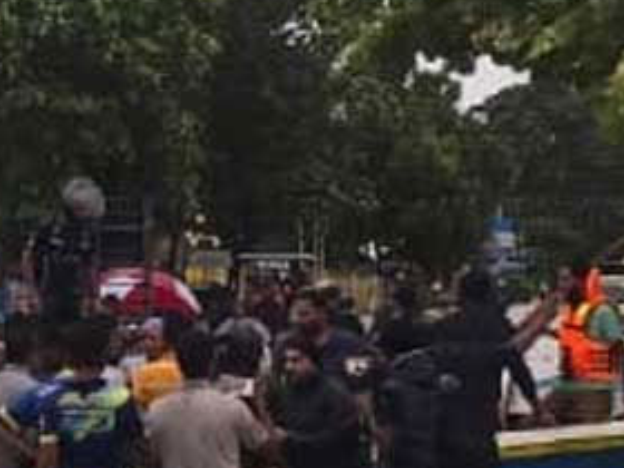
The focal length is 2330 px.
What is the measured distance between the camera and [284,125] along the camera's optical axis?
45585 millimetres

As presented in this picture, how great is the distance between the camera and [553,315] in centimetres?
1566

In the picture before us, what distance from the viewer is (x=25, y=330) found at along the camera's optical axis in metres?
13.4

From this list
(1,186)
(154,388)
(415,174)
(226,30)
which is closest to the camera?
(154,388)

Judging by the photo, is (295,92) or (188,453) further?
(295,92)

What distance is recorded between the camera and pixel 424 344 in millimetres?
14513

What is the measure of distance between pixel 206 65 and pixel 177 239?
179 inches

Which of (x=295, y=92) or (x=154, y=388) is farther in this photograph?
(x=295, y=92)

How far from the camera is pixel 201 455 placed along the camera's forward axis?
35.5ft

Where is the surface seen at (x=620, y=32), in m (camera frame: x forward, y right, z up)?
(16.58, 2.19, 1.43)

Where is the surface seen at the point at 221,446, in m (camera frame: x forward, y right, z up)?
(10.83, -0.42, -0.99)

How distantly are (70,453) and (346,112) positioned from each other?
125 feet

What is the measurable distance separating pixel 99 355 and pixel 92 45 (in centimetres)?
2614

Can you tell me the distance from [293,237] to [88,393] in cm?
4169

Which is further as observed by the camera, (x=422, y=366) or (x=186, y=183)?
(x=186, y=183)

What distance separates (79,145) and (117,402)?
26282 millimetres

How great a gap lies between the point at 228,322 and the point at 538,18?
341 centimetres

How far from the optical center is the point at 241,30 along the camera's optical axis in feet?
145

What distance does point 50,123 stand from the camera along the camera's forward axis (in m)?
36.3

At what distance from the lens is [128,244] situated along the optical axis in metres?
27.0

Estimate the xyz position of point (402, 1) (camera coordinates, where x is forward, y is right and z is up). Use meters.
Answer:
(17.85, 0.69, 1.78)

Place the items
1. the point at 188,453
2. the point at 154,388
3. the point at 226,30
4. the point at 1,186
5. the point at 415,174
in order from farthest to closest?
the point at 415,174 → the point at 226,30 → the point at 1,186 → the point at 154,388 → the point at 188,453

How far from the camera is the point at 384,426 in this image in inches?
519
